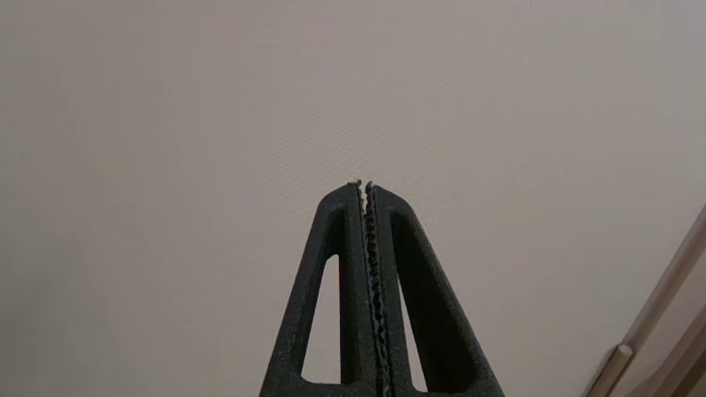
* **straight-line distance pixel <355, 118> to pixel <428, 175> (cm):** 8
* **pixel <675, 321> z distance from camera (cm):** 61
* **pixel <112, 337> observed depth (cm):** 59
* **d(pixel <441, 9>, pixel <112, 337>) (cm):** 44
